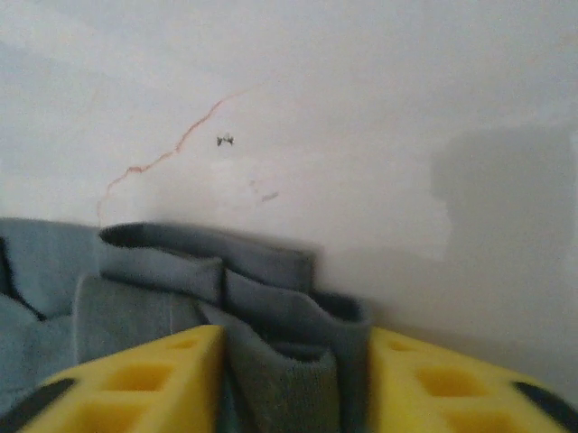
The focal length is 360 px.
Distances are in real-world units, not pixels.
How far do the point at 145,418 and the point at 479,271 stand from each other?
0.238 ft

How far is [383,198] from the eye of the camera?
89 mm

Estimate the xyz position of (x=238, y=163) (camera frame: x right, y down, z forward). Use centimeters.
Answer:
(-1.5, -1.6, 10.8)

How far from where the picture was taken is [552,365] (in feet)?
0.245

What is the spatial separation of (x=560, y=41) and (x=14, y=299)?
9.09 inches

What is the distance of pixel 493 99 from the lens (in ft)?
0.248

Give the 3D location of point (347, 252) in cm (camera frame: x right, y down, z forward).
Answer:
(1.6, 0.9, 9.4)

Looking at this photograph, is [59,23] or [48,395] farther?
[59,23]

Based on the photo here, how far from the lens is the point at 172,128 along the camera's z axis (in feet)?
0.393

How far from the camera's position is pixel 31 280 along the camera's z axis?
6.57 inches

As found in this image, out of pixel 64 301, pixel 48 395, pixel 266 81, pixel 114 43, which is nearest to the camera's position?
pixel 48 395

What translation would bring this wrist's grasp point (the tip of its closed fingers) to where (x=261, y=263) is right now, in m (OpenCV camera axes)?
(-0.008, -0.021, 0.004)

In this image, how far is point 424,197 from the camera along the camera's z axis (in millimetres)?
84

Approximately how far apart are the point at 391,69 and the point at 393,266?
48mm

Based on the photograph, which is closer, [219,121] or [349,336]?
[349,336]

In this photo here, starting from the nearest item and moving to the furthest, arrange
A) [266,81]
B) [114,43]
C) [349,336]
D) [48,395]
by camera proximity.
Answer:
[48,395] → [349,336] → [266,81] → [114,43]

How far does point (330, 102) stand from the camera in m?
0.093

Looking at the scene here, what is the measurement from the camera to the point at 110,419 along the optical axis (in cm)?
6.0

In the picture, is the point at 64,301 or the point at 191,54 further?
the point at 64,301

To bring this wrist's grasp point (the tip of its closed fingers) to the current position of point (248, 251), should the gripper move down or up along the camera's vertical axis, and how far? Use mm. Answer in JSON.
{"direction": "up", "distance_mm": 24}

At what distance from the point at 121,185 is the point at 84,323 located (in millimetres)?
52

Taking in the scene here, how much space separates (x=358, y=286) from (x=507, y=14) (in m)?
0.069

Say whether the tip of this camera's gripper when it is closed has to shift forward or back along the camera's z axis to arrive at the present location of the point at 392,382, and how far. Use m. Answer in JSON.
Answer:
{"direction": "back", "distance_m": 0.028}

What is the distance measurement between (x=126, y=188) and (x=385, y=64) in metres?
0.100

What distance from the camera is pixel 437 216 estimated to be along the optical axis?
0.083m

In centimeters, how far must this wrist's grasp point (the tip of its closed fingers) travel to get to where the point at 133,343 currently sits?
4.6

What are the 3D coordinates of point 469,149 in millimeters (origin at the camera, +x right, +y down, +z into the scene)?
(41, -15, 79)
